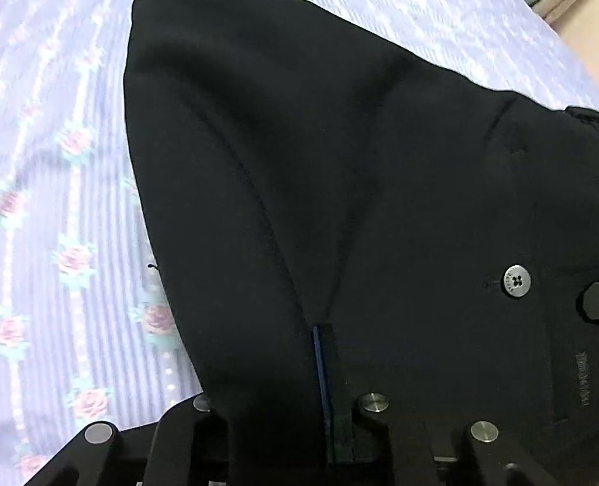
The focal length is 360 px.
1. Find the depth of point (467,258).
I'd say 17.1 cm.
2. So is the bed at (3,138) further from the camera than 40 cm, would you say? Write 'can't see it' for anything that's not in the picture.
no
3. If you measured straight from point (544,242) to point (412,309) with a ruler, what would you get?
Around 10.1 cm, point to point.
